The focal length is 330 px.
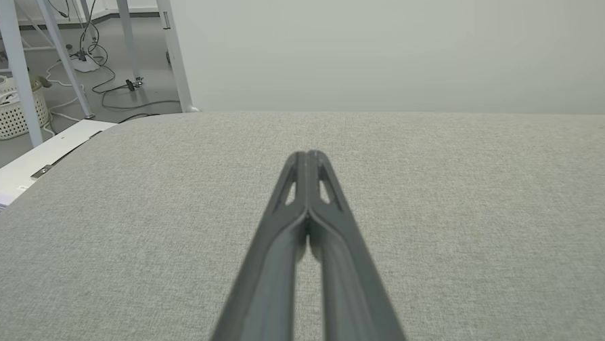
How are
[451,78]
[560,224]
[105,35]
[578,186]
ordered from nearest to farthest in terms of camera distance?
[560,224]
[578,186]
[451,78]
[105,35]

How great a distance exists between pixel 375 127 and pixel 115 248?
1.007 feet

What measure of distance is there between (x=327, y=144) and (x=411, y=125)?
11.9cm

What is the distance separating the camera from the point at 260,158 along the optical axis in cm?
36.1

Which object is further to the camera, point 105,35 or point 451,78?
point 105,35

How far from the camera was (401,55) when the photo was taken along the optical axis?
62.4 cm

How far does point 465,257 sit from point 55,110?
1.609 meters

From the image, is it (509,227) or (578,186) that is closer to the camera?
(509,227)

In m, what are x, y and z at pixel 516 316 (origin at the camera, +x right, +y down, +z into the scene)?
(0.136, 0.092, 0.218)

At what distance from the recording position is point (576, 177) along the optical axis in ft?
1.044

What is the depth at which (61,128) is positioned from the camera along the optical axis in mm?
1215

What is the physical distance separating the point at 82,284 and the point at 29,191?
0.200m

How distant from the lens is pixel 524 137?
0.386m

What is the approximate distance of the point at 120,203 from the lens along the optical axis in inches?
12.58

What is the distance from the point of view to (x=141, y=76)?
5.278ft

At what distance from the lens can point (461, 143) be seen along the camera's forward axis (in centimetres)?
37.6

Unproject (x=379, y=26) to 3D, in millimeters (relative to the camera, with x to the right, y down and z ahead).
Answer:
(144, -268, 595)

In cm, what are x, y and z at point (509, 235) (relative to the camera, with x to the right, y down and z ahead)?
(16.2, 5.1, 26.6)

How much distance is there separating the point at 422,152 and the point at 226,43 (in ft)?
1.559

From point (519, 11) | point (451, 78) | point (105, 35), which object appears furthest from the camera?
point (105, 35)

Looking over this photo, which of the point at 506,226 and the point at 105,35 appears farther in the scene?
the point at 105,35

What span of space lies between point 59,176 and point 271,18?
17.39 inches

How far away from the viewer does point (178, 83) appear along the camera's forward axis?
725mm
